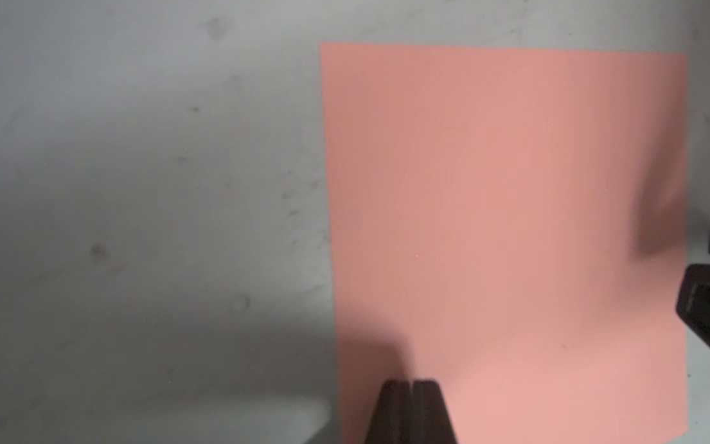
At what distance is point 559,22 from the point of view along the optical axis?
3.76 inches

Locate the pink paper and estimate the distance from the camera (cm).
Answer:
(509, 213), 10.3 cm

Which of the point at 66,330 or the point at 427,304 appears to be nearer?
the point at 66,330

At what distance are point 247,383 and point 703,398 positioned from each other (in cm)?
15.3

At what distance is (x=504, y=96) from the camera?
0.312 ft

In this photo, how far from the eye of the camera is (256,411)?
9.5 centimetres

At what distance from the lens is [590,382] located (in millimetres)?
124

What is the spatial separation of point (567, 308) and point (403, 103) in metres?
0.071

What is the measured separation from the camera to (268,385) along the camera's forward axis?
95mm

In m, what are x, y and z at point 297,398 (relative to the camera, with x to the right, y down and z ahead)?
(-0.011, 0.033, 0.097)

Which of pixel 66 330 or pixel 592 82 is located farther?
pixel 592 82

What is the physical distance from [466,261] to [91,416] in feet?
0.246

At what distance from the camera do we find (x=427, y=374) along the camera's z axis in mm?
106

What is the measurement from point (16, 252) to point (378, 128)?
0.202 ft

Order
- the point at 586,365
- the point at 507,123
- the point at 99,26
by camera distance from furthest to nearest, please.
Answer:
the point at 586,365 > the point at 507,123 > the point at 99,26

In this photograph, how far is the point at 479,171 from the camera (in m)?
0.098

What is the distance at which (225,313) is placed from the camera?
0.089 metres

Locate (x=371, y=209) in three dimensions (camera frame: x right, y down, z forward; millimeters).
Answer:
(4, -3, 92)
